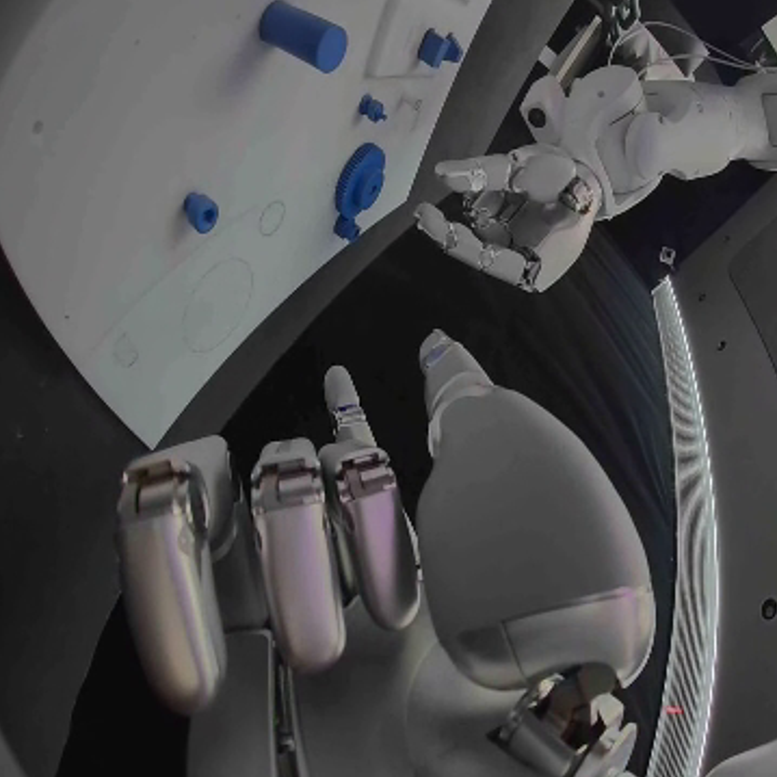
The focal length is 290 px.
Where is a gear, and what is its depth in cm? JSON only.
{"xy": [360, 180], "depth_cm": 21.9}
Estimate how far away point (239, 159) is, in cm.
10.3
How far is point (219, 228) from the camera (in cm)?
12.6
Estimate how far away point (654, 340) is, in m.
2.006
